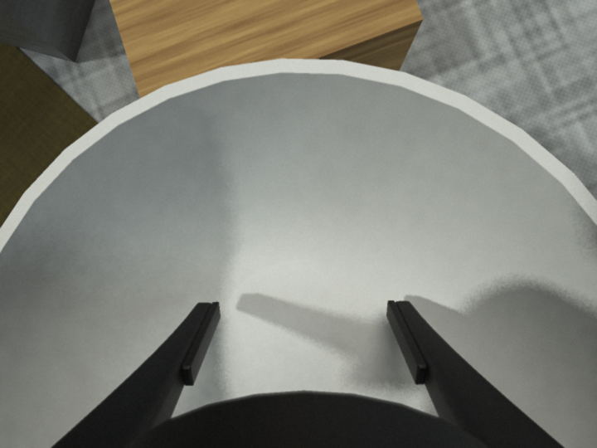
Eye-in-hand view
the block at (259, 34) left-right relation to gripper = left
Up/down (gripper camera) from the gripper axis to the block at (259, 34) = up
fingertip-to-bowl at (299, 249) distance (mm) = 20
